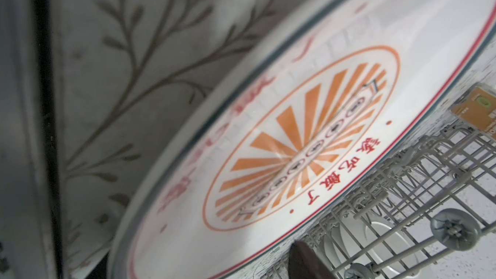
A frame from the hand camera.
Is the frontmost white plate at 341,80 less than 0.039 metres from where the fingers end? Answer in JSON.
=> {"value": false}
